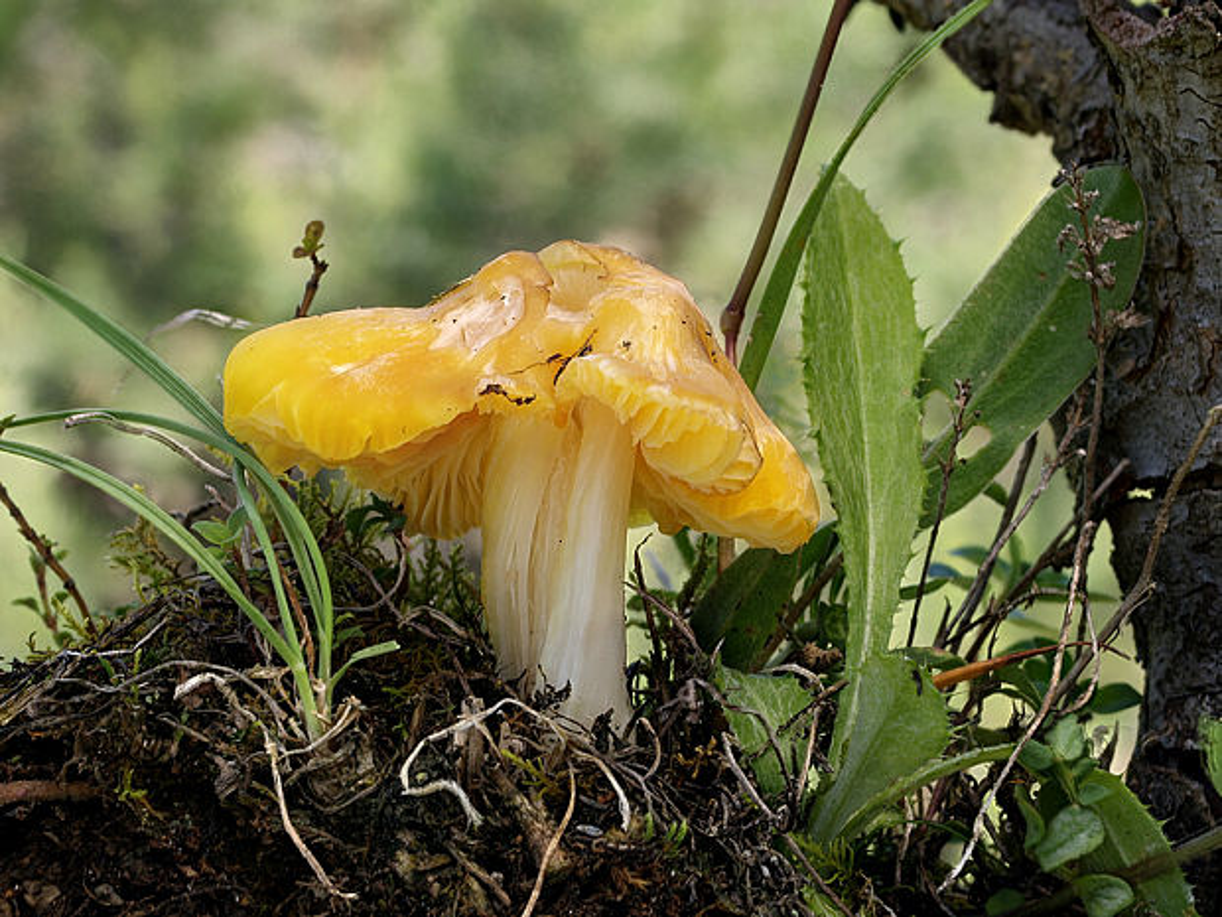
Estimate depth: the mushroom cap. roughly 7.1 in
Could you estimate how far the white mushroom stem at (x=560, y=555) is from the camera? roughly 7.7 in
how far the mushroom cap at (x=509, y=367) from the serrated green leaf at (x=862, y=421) roughly 1.7 in
